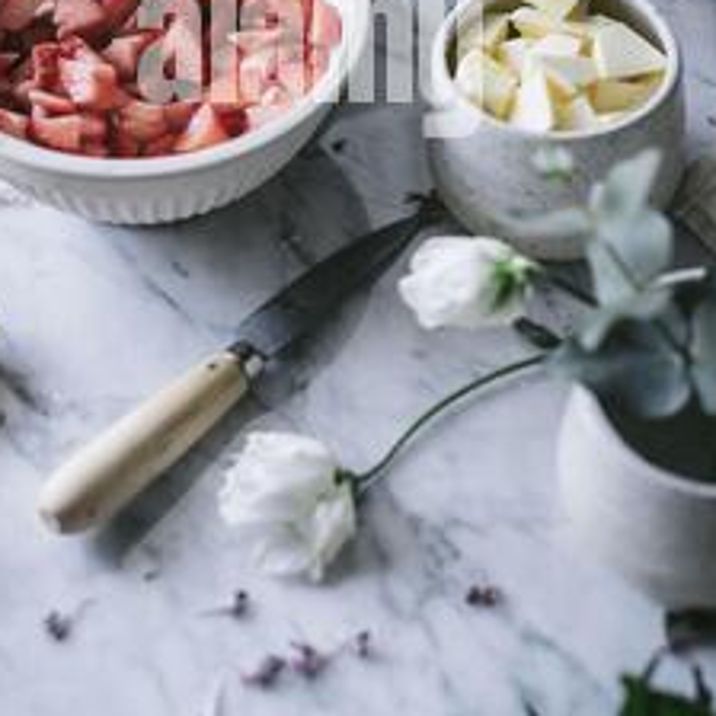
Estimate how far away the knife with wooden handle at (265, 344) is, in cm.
96.0
